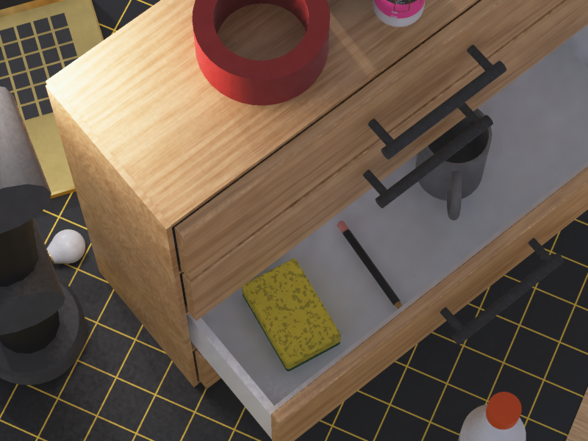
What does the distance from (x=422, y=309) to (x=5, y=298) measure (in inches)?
14.77

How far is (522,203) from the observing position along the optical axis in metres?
1.807

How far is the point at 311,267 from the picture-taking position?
1782 millimetres

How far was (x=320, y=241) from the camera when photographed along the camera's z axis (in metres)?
1.792

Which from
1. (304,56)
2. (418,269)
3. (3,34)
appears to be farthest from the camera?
(3,34)

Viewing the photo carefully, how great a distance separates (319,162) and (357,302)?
0.272 metres

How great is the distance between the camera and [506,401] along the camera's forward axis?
1.618 m

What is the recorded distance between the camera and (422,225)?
70.80 inches

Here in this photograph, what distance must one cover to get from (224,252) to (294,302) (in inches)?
8.28

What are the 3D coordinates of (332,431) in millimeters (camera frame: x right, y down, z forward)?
(39, 212, 1845)

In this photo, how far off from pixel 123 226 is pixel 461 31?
342mm

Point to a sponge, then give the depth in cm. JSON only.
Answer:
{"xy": [291, 314], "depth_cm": 173.9}

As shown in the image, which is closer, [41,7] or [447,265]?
[447,265]

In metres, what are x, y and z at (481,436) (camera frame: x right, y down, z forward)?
(0.170, 0.197, 1.669)

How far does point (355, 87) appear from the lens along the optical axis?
1489mm

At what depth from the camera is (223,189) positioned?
148.4 centimetres

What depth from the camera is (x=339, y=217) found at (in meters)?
1.801

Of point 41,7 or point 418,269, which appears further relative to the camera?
point 41,7
